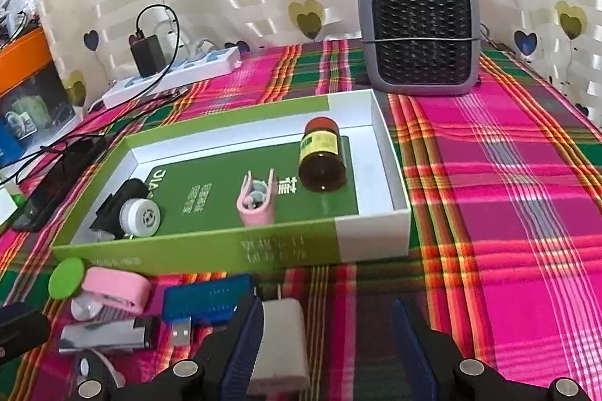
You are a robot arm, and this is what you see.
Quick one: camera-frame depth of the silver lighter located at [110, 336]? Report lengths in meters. 0.155 m
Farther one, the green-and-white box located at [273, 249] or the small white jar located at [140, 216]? the small white jar
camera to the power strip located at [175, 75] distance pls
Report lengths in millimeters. 456 mm
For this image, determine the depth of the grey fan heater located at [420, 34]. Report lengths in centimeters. 26.8 cm
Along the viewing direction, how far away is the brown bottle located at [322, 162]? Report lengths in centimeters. 21.0 cm
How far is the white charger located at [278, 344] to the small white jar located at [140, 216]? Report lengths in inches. 5.5 in
